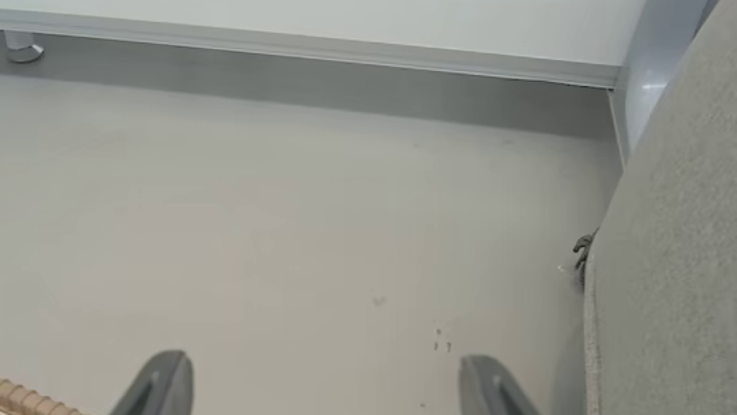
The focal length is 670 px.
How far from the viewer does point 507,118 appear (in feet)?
2.140

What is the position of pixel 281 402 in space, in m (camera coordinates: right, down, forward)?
(-0.054, 0.123, 0.408)

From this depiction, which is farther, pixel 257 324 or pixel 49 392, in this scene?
pixel 257 324

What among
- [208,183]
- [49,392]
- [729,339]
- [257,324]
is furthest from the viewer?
[208,183]

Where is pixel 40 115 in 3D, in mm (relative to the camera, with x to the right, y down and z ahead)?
(-312, -89, 629)

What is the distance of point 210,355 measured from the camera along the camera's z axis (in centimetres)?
43.2

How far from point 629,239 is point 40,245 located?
16.52 inches

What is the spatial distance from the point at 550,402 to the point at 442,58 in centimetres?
30.5

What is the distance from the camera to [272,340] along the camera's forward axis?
0.444 meters

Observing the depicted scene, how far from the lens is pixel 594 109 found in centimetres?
66.6

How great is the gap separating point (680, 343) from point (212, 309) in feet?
1.066

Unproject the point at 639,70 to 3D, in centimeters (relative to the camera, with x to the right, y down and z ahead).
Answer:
(20.3, -10.0, 54.8)

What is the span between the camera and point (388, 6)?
0.569 meters

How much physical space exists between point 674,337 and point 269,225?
35.9 centimetres

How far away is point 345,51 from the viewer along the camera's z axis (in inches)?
23.63

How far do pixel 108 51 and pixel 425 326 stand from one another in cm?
47.9

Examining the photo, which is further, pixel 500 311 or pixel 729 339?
pixel 500 311

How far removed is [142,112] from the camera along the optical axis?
0.639 m

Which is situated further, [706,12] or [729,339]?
[706,12]

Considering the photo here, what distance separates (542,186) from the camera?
1.907 ft

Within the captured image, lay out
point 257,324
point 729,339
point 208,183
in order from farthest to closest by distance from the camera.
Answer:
point 208,183, point 257,324, point 729,339

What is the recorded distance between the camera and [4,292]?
46.3cm

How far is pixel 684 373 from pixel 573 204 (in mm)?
372
